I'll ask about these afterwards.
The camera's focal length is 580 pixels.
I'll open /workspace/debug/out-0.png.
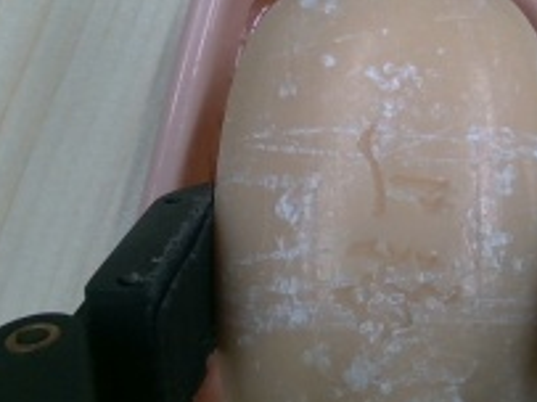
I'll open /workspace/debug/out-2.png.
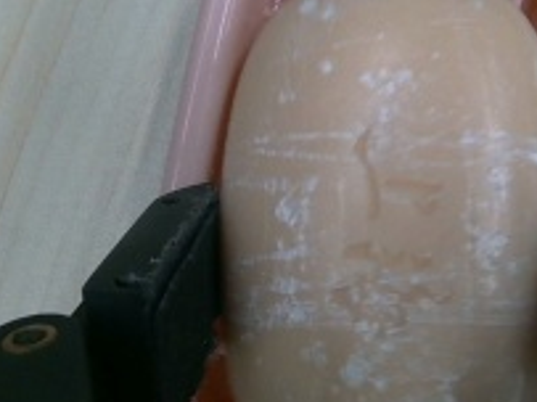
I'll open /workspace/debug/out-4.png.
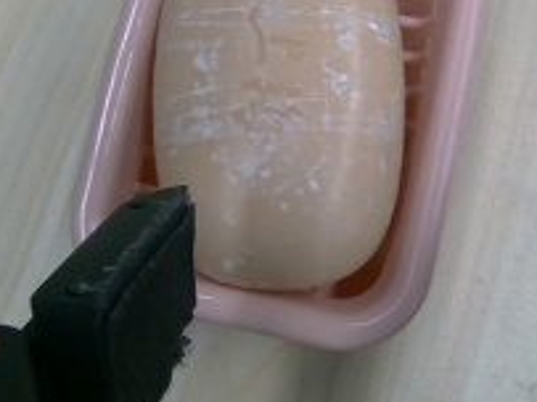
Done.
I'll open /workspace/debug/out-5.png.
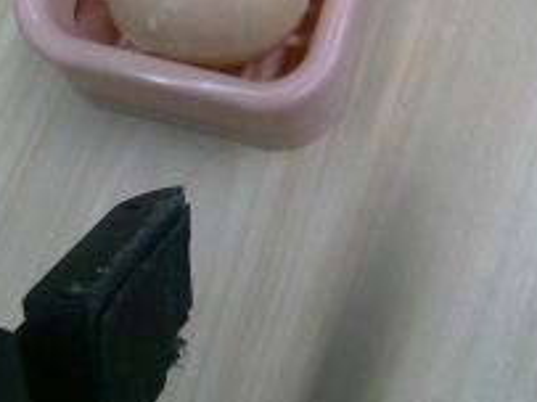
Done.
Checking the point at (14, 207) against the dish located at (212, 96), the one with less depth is the dish located at (212, 96).
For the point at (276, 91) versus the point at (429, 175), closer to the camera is the point at (276, 91).
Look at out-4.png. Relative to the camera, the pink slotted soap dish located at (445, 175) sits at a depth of 13.0 cm.
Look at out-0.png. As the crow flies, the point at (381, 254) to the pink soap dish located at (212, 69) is 7.2 cm.
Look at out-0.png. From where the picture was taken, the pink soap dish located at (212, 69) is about 12.9 cm away.
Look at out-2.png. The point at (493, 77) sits 7.6 cm from the camera.
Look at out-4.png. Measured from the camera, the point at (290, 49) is 12.4 cm away.
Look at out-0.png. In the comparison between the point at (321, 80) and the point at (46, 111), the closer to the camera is the point at (321, 80).
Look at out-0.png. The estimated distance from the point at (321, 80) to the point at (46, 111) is 10.8 cm.
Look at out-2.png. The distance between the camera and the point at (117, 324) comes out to 6.9 cm.
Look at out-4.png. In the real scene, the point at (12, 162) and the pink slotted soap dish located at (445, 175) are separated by 12.5 cm, point to point.
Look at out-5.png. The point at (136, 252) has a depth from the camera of 8.1 cm.
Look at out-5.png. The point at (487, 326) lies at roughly 15.5 cm from the camera.
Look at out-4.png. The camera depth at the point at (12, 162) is 17.7 cm.
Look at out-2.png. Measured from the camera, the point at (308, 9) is 8.4 cm away.
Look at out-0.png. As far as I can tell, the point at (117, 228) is 15.8 cm from the camera.
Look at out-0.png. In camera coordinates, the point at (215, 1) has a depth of 12.7 cm.
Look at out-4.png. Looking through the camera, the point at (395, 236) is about 13.1 cm away.
